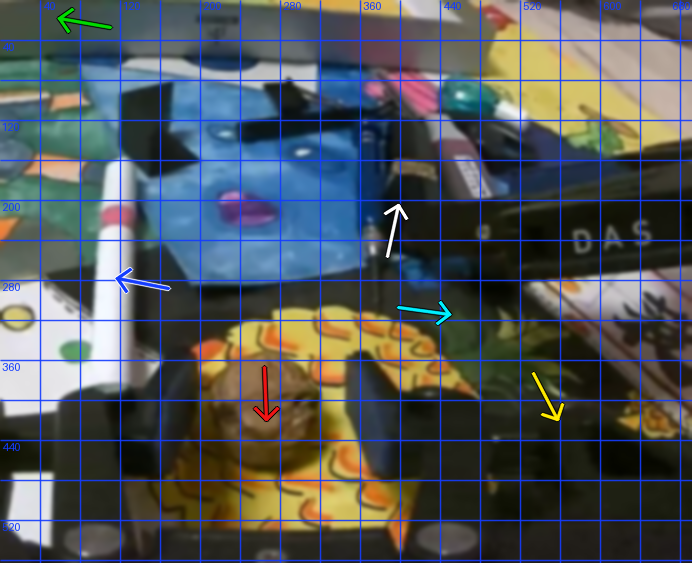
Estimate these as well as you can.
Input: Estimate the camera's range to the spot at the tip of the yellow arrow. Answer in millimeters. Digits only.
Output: 95
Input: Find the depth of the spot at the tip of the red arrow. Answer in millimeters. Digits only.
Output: 136
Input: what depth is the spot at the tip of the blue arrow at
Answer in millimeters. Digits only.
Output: 175
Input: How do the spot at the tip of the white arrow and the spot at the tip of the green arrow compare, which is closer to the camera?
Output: spot at the tip of the white arrow
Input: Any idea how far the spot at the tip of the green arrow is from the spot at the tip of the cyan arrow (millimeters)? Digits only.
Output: 245
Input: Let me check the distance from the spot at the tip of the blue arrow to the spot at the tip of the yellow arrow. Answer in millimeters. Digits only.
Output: 133
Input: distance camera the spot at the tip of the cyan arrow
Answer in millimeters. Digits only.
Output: 217
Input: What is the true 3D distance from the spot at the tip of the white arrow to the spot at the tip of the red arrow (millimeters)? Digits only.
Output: 120
